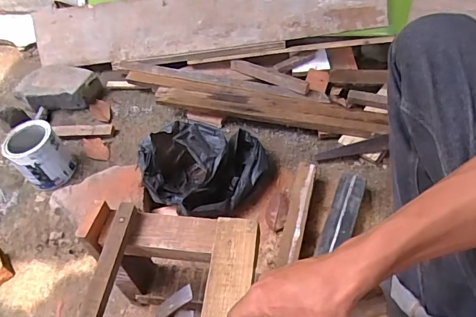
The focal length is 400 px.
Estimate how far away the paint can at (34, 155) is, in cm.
92.7
